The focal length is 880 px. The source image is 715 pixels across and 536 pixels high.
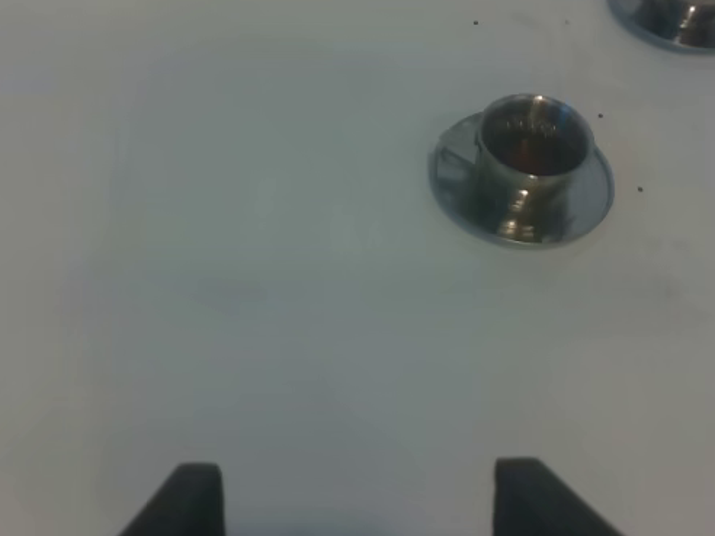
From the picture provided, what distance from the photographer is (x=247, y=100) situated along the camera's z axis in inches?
17.23

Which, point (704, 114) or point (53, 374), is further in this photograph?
point (704, 114)

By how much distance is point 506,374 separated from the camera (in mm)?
354

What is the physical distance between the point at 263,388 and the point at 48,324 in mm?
89

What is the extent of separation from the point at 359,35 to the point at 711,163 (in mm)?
192

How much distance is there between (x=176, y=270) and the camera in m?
0.368

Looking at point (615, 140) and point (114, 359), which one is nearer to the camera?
point (114, 359)

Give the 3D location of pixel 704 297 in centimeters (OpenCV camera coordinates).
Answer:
(15.0, 1.3, 38.9)

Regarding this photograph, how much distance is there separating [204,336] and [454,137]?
155 millimetres

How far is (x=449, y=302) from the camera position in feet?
1.222

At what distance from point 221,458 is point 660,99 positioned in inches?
11.88

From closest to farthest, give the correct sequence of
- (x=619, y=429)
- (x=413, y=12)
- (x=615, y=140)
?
(x=619, y=429) < (x=615, y=140) < (x=413, y=12)

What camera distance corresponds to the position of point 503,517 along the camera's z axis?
11.5 centimetres

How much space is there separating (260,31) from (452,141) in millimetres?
132

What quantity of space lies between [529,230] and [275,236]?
0.112 meters

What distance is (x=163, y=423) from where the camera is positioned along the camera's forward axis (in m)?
0.324

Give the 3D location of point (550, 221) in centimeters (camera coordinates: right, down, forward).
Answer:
(8.5, -2.1, 39.2)

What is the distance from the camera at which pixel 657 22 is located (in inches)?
19.17

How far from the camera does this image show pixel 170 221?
1.261 feet

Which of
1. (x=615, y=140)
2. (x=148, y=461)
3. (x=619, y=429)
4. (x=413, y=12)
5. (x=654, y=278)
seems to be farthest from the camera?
(x=413, y=12)

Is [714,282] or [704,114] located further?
[704,114]

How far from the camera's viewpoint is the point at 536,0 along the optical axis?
20.23 inches

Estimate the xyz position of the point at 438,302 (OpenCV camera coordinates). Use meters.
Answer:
(0.034, 0.015, 0.372)
